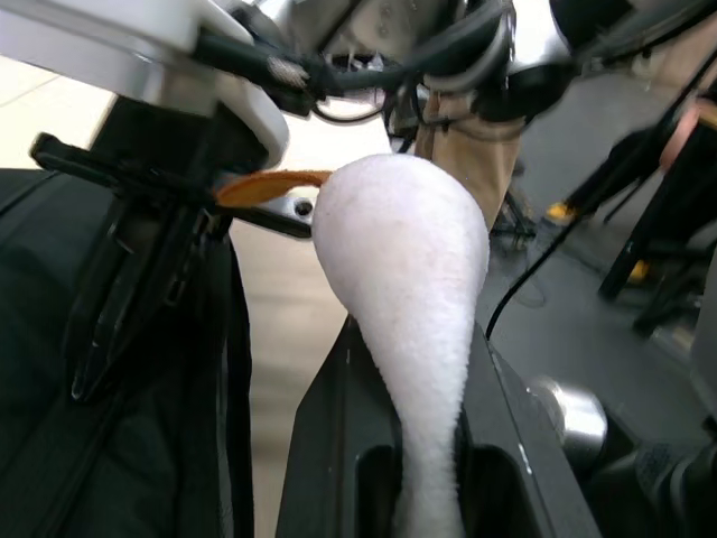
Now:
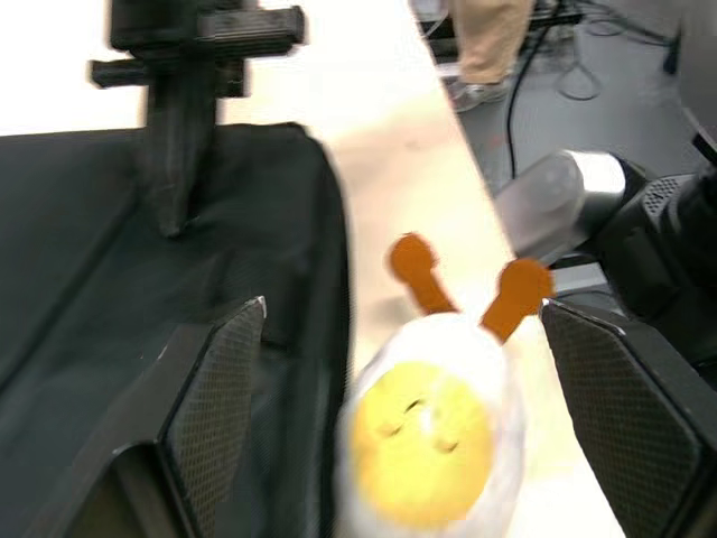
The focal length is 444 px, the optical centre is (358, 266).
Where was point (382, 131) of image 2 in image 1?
hidden
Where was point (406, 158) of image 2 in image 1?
hidden
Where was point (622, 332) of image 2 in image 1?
on the gripper
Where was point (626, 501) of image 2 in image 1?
on the gripper
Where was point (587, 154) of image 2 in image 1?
[567, 388]
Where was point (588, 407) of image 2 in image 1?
on the gripper
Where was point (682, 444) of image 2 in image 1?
on the gripper
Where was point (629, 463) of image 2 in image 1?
on the gripper
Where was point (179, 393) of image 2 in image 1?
on the gripper
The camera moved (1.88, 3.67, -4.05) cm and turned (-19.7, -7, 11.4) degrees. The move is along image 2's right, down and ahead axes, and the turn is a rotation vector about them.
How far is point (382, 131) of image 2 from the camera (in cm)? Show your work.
Same point in image 1: hidden, so can't triangulate
Depth ≈ 28.0 cm
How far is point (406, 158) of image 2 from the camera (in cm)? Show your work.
Same point in image 1: hidden, so can't triangulate
Depth ≈ 26.4 cm
